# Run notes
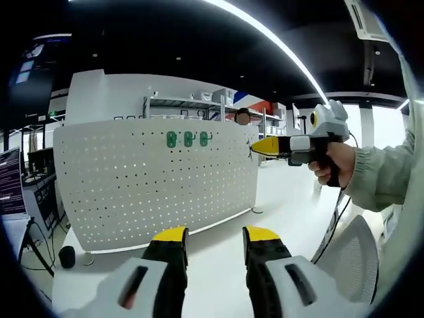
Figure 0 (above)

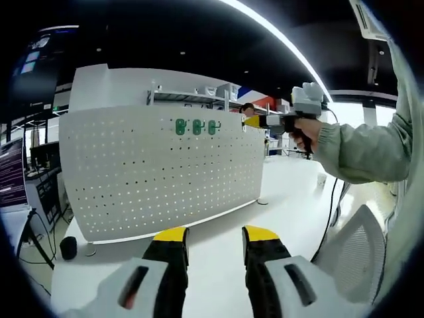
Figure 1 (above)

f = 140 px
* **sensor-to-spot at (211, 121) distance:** 410 millimetres.
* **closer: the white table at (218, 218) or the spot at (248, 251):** The spot at (248, 251).
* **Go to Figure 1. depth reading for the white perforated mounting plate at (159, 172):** 349 millimetres.
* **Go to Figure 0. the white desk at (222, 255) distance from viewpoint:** 329 millimetres.
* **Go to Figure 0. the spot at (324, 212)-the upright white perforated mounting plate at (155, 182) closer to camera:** The upright white perforated mounting plate at (155, 182).
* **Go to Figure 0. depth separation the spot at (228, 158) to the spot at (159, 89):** 2027 millimetres.
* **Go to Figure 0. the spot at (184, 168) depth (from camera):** 391 millimetres.
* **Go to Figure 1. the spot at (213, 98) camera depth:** 2676 millimetres.
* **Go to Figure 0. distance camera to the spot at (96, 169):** 252 millimetres.
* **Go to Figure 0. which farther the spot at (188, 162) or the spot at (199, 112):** The spot at (199, 112).
